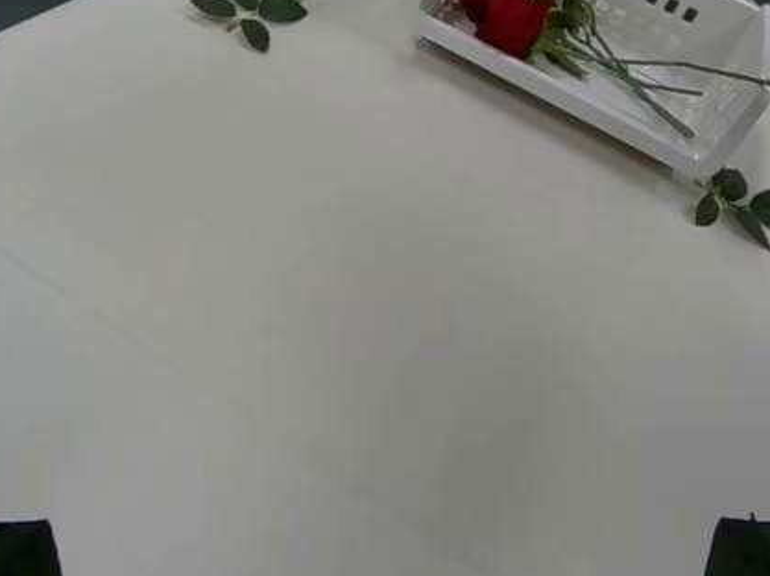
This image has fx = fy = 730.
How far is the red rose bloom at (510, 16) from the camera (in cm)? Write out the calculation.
Real size ≈ 6.4 cm
Edge pixels: (487, 7), (541, 30)
Apparent size = √((541 - 487)² + (30 - 7)²) = 59 px
Depth = focal length · real size / apparent size = 730 · 6.4 / 59 = 79.2 cm
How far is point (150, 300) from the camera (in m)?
0.468
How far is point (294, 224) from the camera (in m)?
0.550
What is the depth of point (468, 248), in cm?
58.6
